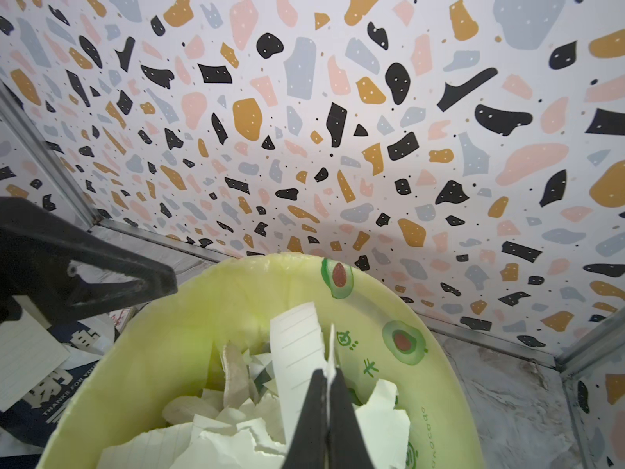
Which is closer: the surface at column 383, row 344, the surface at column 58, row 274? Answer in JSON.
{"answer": "surface at column 58, row 274"}
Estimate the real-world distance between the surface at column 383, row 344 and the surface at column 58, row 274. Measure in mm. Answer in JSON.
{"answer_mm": 229}
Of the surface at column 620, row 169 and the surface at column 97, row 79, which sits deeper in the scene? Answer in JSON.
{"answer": "surface at column 97, row 79"}
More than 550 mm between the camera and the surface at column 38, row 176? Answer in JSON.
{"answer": true}
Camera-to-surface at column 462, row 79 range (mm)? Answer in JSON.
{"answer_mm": 285}
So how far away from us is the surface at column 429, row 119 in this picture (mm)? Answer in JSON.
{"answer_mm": 324}
